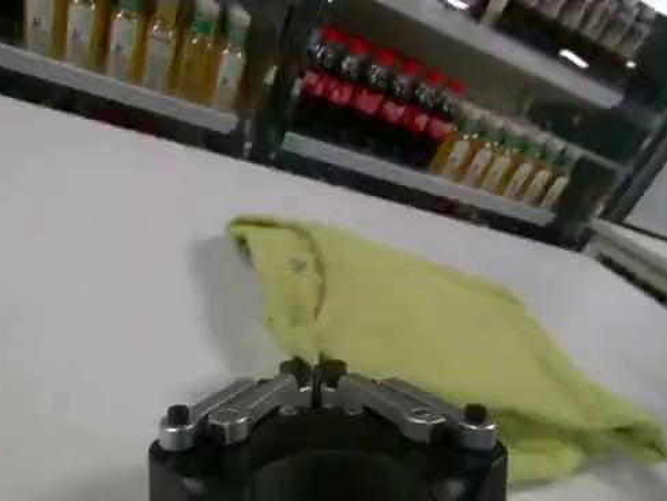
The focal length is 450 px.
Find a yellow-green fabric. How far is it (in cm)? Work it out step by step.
Pixel: (370, 306)
Opposite edges: (230, 226), (643, 462)
Apparent size = sqrt((643 - 230)^2 + (462 - 226)^2) = 476 px
Physical size: about 31.6 cm
Depth = focal length * physical size / apparent size = 450 * 31.6 / 476 = 29.9 cm
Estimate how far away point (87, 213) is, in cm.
30.7
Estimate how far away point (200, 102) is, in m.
0.972
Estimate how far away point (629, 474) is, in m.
0.276
